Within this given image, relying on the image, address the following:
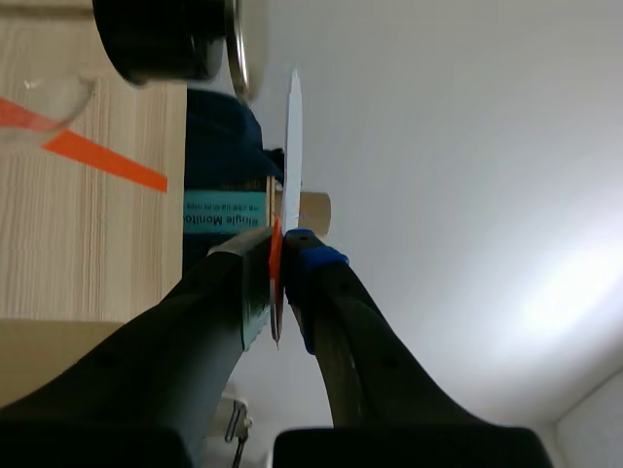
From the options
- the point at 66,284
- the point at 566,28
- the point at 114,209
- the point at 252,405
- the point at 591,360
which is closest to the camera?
the point at 66,284

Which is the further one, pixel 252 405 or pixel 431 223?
pixel 252 405

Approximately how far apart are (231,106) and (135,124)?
283 mm

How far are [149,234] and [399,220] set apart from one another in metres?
0.874

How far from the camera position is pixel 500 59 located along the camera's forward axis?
843 millimetres

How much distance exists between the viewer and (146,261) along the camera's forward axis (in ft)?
1.290

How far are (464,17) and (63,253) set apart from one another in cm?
85.7

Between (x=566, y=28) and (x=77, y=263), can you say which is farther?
(x=566, y=28)

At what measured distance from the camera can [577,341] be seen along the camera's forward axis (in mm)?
1565

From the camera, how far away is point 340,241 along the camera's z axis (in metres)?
1.229

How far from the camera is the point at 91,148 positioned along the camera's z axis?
0.290 metres

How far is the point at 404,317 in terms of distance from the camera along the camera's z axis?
1500mm

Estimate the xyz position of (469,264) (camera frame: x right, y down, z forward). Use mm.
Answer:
(512, 111, 1278)

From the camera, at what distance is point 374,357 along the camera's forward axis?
2.64 inches

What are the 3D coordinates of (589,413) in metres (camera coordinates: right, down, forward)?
(1.347, 0.902, 1.859)

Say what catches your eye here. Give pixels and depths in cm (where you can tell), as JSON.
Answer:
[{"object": "cap", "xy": [236, 50], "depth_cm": 9.6}, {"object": "paddle", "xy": [290, 146]}]

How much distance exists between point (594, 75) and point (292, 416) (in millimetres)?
2094

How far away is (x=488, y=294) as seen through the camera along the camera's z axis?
138.4 centimetres
